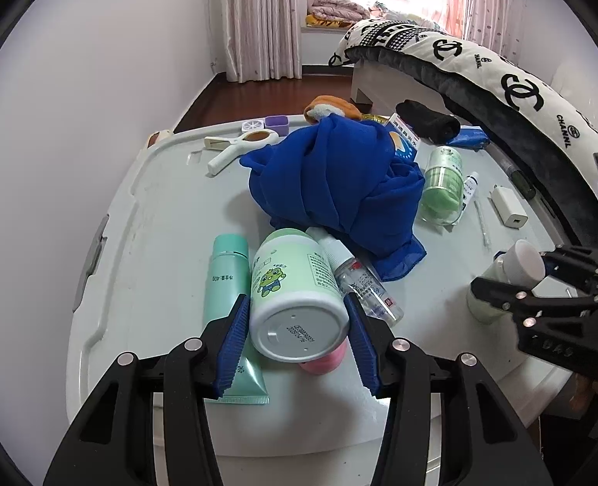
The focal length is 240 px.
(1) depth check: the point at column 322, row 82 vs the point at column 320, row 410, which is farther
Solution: the point at column 322, row 82
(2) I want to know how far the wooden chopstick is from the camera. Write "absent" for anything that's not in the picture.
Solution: absent
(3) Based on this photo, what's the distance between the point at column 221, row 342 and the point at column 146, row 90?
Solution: 37.2 inches
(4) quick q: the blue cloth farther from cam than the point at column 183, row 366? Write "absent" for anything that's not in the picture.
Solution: yes
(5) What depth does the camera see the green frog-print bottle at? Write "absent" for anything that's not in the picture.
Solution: 3.9 inches
